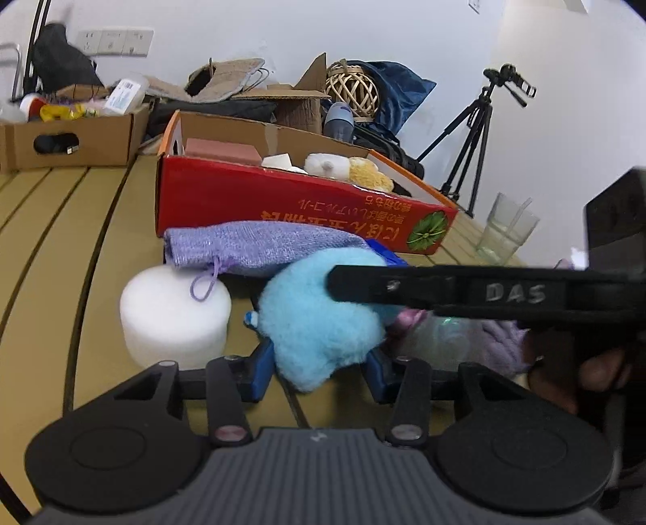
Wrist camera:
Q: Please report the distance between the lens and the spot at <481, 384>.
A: 3.4 in.
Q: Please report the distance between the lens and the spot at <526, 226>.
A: 15.4 in.
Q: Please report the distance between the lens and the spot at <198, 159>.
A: 7.7 in.
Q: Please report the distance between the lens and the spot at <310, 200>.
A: 9.9 in.
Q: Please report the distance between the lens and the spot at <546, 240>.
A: 59.1 in.
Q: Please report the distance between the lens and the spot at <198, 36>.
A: 25.3 in.
